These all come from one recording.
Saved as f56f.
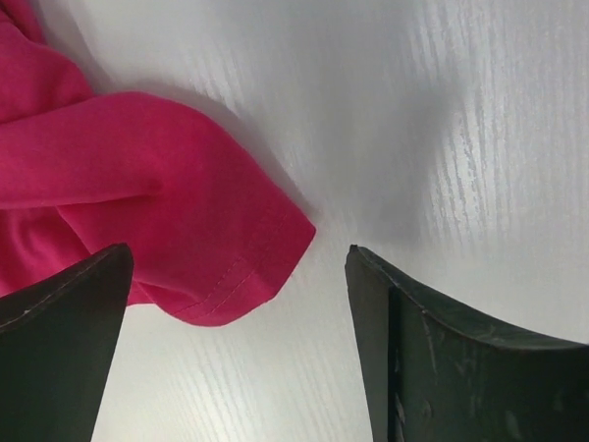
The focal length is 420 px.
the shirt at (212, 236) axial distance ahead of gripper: 0.8 cm
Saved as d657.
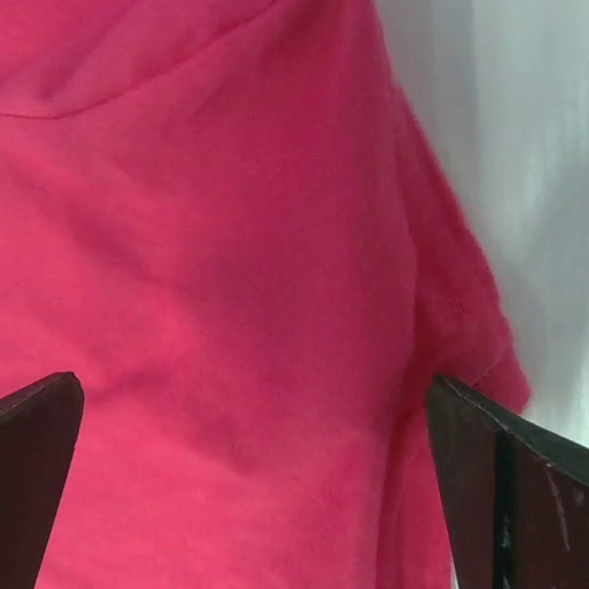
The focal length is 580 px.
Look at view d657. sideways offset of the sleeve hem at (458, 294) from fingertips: right 5.1 cm
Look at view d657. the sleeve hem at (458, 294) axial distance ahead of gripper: 1.2 cm
